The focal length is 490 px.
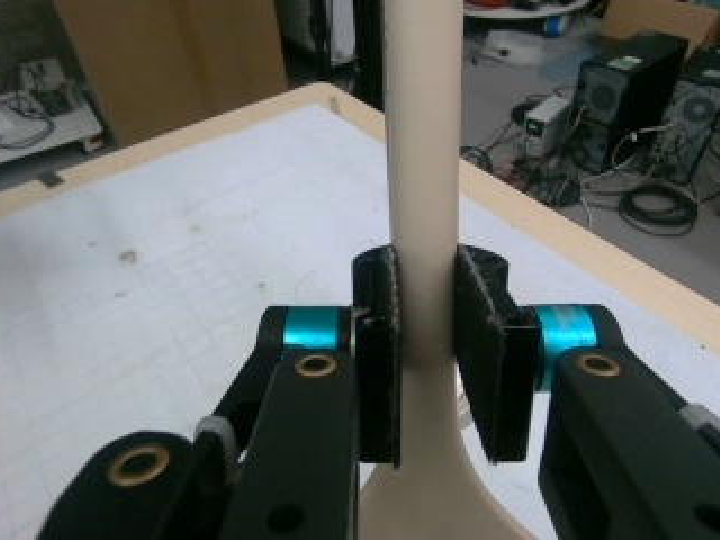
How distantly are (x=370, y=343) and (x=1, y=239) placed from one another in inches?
24.44

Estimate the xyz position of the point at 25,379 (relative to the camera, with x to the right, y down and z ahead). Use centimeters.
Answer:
(-27.5, 9.0, 40.9)

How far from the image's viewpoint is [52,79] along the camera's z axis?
1.98 meters

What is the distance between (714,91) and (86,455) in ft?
5.69

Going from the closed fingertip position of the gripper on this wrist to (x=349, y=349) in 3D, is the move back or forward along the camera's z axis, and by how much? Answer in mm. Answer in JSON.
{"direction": "back", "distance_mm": 33}

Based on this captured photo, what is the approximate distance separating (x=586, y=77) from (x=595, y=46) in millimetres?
1232

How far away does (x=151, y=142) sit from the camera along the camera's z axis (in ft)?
2.29

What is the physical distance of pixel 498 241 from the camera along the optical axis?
48.8cm

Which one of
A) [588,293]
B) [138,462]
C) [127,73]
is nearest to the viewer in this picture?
[138,462]

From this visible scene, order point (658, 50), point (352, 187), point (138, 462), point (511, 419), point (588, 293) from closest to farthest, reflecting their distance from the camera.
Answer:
point (138, 462) → point (511, 419) → point (588, 293) → point (352, 187) → point (658, 50)

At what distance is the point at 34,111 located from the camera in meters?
1.99

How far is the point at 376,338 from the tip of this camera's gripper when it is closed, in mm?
37

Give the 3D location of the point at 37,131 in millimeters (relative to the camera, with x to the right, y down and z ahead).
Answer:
(-1236, -531, 1902)

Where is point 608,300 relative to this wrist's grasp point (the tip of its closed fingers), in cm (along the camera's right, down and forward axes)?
(20.6, 2.0, 31.0)

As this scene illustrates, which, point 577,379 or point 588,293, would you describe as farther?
point 588,293

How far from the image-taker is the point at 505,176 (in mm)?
1720

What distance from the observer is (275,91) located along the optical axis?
6.709 ft

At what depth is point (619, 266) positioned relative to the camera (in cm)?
45.7

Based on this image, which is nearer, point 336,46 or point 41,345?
point 41,345

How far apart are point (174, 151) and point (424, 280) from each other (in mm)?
641

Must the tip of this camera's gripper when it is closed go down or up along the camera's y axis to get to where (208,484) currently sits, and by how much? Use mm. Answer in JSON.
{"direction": "down", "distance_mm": 19}

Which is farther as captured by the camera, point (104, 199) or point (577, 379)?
point (104, 199)

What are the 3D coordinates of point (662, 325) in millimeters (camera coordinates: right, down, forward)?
(253, 46, 399)

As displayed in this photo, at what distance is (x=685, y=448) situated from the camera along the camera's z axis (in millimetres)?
51

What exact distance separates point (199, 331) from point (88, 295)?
0.426 ft

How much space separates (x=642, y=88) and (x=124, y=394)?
1.68m

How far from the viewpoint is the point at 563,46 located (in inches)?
99.83
